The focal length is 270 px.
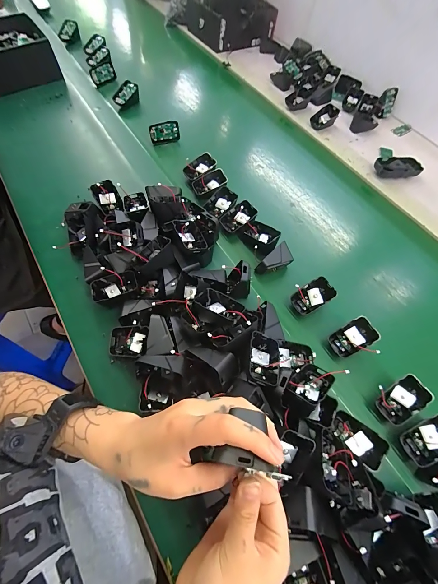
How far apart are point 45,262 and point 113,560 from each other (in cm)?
44.4

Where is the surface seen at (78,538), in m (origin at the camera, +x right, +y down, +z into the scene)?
(-0.143, 0.250, 0.278)

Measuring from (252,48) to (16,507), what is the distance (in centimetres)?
126.8

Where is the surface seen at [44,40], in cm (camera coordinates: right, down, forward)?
(-44.2, -63.5, 69.3)

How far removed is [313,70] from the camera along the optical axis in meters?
0.866

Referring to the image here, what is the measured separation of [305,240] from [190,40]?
3.268ft

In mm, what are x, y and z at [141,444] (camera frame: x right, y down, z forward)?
(-64, 126, 226)

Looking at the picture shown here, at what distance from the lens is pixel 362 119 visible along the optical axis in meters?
0.727

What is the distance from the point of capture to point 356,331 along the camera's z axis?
17.19 inches

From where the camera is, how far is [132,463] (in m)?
0.223

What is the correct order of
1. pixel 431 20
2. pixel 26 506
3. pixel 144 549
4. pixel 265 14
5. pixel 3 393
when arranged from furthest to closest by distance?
1. pixel 265 14
2. pixel 431 20
3. pixel 144 549
4. pixel 3 393
5. pixel 26 506

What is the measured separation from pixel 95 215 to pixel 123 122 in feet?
1.191

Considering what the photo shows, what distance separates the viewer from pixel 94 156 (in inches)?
24.35

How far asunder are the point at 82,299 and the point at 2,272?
214 mm

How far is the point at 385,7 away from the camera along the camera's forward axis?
70.2 centimetres

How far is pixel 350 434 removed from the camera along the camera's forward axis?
1.201 feet

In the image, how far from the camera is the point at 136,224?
425 millimetres

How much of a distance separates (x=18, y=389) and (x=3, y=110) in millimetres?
776

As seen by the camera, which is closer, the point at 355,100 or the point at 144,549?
the point at 144,549

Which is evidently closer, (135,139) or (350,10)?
(135,139)

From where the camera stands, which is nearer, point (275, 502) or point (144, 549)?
point (275, 502)

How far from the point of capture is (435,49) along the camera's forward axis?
68.9 cm

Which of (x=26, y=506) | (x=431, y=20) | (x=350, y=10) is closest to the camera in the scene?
(x=26, y=506)
